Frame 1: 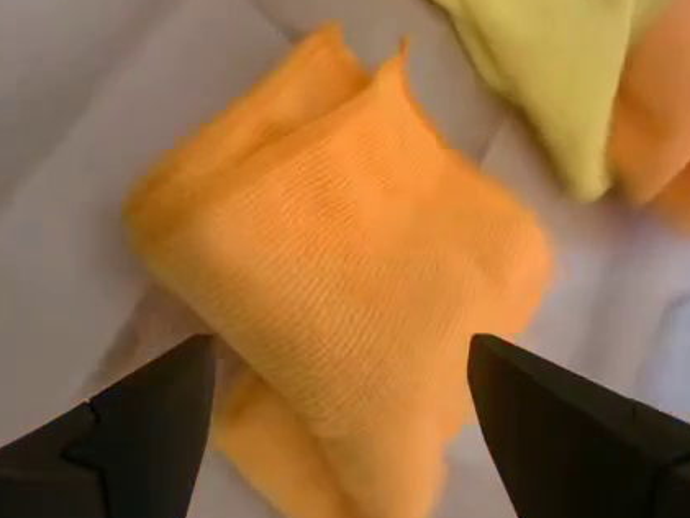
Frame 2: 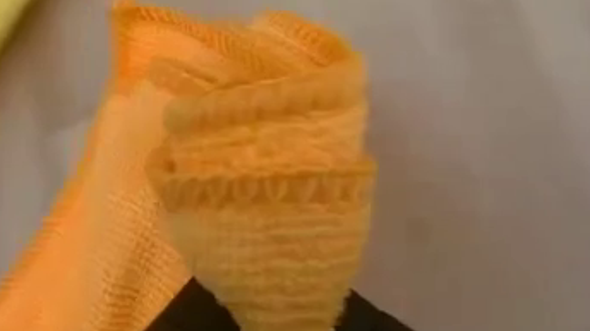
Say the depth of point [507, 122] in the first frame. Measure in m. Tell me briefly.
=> Around 0.261 m.
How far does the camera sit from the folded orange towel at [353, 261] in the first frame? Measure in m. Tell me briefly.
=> About 0.148 m.
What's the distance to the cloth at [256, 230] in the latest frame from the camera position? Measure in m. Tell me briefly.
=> Maybe 0.076 m.
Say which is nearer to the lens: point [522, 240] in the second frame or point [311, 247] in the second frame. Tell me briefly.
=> Point [311, 247] in the second frame, it seems.
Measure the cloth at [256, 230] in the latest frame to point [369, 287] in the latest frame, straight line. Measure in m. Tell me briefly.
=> They're about 0.075 m apart.
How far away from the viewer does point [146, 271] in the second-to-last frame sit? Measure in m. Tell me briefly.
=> About 0.148 m from the camera.
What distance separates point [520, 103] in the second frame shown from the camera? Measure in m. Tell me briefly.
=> Roughly 0.140 m.
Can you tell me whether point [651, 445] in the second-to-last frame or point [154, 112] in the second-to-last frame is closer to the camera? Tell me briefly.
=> The nearer one is point [651, 445] in the second-to-last frame.
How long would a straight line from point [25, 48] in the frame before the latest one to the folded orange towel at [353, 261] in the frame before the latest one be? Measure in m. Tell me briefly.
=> They're about 0.103 m apart.
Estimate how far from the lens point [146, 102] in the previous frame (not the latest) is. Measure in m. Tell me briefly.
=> About 0.152 m from the camera.
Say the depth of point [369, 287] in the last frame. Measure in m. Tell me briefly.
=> Approximately 0.144 m.
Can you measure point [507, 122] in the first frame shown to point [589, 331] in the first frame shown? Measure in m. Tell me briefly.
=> Roughly 0.120 m.
